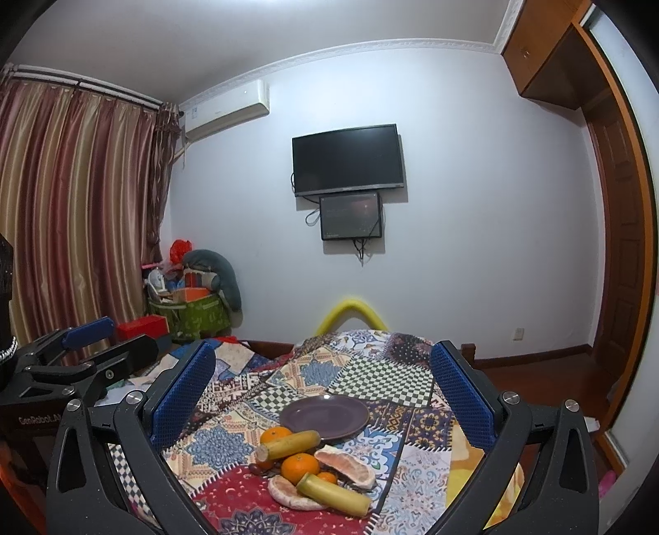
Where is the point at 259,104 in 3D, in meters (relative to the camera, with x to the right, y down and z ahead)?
(-0.473, -1.276, 1.584)

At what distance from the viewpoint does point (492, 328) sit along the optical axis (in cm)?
145.5

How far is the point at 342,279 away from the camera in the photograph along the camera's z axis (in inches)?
67.45

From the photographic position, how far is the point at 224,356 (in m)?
1.147

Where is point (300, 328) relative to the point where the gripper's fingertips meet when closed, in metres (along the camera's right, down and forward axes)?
(-0.161, 0.373, 1.719)

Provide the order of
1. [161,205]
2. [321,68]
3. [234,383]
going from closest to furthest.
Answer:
[234,383]
[321,68]
[161,205]

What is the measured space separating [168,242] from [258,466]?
90.33 inches

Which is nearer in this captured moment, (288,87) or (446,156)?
(446,156)

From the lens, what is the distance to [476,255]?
1431 mm

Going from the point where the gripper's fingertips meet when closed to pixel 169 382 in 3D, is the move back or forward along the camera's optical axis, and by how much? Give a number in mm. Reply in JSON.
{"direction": "back", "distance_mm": 53}

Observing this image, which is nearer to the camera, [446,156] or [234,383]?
[234,383]

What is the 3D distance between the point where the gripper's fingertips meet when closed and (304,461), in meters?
0.330

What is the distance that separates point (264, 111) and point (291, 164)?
53.9cm

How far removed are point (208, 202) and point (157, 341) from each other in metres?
1.276

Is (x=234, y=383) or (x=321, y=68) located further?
(x=321, y=68)

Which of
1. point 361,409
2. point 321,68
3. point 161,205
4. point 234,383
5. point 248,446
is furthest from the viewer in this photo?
point 161,205

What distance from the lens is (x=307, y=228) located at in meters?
1.733

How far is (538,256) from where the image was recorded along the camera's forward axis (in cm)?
128.3

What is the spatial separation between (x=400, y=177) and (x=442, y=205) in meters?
0.323

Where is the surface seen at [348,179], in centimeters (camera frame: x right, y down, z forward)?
(16.9, -59.2, 153.4)

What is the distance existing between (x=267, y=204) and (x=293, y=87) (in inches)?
38.94

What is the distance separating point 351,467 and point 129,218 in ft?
7.090

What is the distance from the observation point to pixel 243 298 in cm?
194.9

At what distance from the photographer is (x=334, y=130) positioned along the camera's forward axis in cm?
151.1

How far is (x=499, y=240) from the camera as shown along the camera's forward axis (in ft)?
4.479

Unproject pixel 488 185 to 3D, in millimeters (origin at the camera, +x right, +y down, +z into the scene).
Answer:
(1086, -572, 1337)

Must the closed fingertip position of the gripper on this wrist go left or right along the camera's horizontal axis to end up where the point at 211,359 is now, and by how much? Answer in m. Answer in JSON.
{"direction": "left", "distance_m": 0.051}
